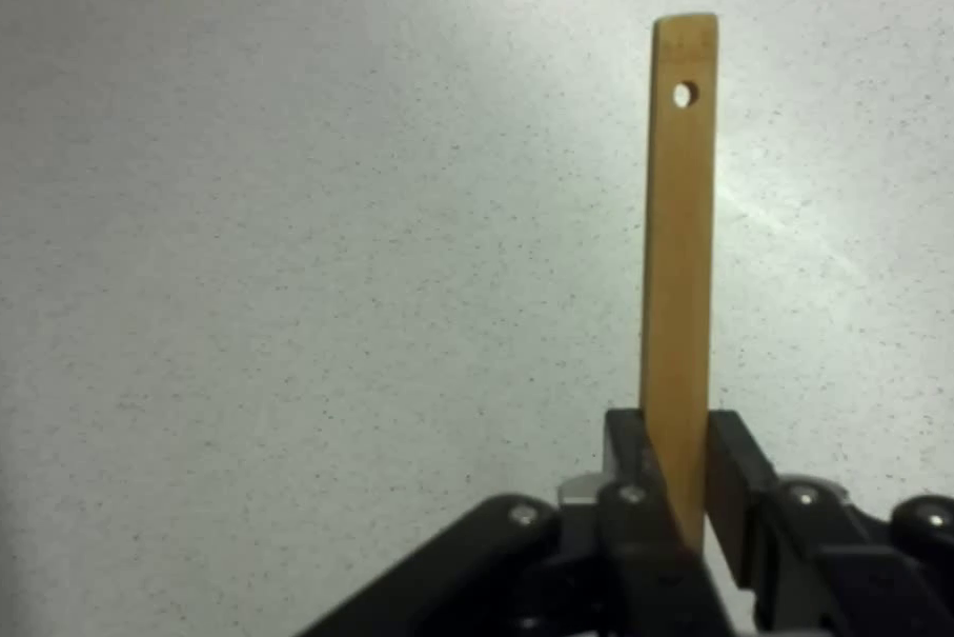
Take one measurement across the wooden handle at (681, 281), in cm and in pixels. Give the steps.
Real size ≈ 1.4 cm
Endpoints: (644, 280), (710, 282)
Apparent size = √((710 − 644)² + (282 − 280)²) = 66 px
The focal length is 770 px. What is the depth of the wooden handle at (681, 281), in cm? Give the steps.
Distance = focal length × real size / apparent size = 770 × 1.4 / 66 = 16.3 cm
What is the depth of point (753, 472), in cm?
13.8
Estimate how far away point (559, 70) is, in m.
0.402
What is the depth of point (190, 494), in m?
0.363
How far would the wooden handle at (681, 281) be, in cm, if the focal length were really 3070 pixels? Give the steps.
Distance = focal length × real size / apparent size = 3070 × 1.4 / 66 = 65.1 cm
